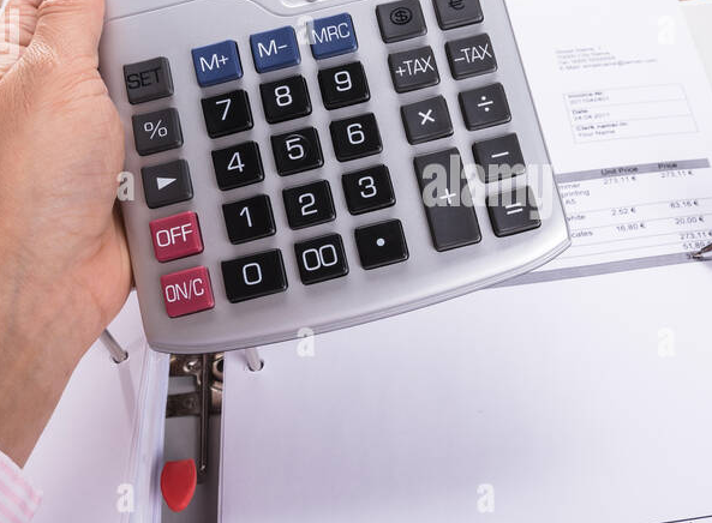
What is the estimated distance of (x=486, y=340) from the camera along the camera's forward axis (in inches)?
19.8

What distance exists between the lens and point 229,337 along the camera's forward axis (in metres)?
0.46

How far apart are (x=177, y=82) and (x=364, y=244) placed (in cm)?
13

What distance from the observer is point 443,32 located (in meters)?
0.50

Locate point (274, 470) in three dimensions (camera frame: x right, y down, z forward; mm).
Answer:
(-37, 98, 477)

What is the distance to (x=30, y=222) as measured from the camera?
19.0 inches

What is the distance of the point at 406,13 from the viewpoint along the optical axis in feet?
1.64

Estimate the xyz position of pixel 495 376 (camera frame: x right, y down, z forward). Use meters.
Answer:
(0.07, 0.06, 0.49)

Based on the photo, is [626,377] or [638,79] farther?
[638,79]

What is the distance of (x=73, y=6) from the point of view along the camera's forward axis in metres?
0.50

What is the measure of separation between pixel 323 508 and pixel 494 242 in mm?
145

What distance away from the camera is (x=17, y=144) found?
0.48 metres

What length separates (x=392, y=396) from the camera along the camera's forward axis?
19.4 inches

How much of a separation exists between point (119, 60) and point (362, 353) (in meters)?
0.19

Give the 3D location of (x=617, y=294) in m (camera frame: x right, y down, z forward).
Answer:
(0.14, 0.02, 0.51)

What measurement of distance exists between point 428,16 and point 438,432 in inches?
8.2

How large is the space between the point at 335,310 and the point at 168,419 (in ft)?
0.40

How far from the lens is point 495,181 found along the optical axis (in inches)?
18.3

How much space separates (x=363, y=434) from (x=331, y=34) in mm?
199
